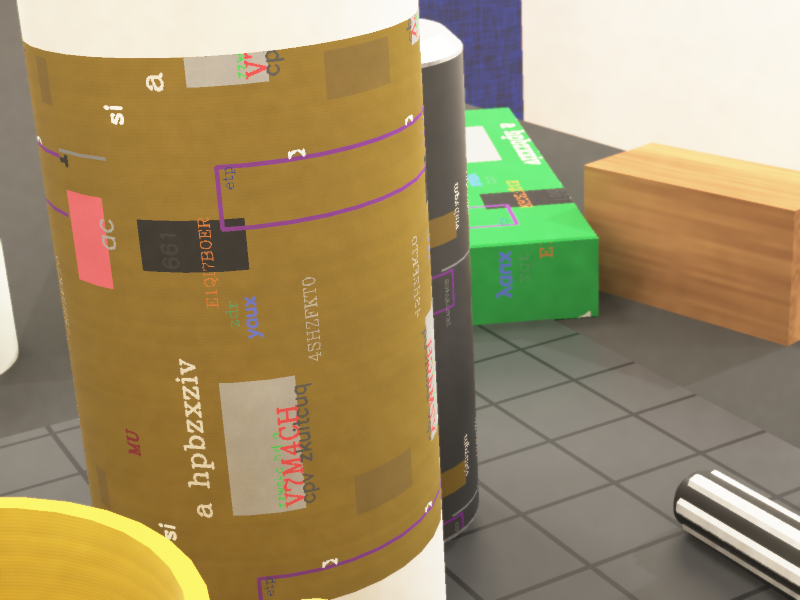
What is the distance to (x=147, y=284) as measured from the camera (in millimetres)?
252

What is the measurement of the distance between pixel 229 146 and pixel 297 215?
18 mm

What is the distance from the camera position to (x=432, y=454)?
293 mm

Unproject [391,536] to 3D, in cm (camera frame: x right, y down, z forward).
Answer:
(-0.2, 4.8, 28.2)

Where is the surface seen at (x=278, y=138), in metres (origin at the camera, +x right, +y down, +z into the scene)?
(-0.021, -0.028, 0.242)

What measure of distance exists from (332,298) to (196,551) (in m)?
0.058

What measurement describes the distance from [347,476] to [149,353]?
0.148 feet

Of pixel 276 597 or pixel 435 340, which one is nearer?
pixel 276 597

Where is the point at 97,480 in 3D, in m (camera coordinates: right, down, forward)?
(-0.062, 0.037, 0.283)

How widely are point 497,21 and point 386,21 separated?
2035 mm

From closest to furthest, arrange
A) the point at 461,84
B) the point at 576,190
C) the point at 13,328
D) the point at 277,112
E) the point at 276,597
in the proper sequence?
the point at 277,112 < the point at 276,597 < the point at 461,84 < the point at 13,328 < the point at 576,190

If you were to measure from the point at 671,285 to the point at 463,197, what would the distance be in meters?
0.192

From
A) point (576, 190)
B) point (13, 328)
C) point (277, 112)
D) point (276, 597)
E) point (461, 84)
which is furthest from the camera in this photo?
point (576, 190)

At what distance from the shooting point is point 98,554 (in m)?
0.196

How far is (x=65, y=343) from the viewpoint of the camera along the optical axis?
0.519 metres

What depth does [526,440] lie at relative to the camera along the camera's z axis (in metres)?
0.424

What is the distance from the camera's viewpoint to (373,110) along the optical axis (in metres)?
0.251

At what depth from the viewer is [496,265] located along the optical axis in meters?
0.504

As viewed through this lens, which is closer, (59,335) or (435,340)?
(435,340)

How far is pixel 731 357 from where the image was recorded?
0.476 meters

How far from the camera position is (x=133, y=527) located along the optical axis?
19.2 cm

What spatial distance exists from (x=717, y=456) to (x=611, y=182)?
0.145 metres

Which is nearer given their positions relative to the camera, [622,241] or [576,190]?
[622,241]
